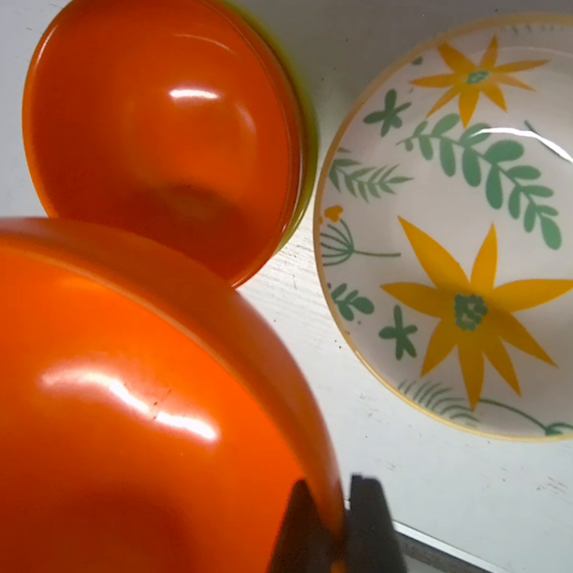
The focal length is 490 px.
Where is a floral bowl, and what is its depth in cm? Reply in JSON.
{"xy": [538, 225], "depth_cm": 18.6}
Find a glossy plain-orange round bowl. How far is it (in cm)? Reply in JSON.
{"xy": [38, 422], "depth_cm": 12.2}
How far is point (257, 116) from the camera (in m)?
0.211
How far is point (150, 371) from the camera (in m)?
0.124
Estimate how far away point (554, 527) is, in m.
0.273
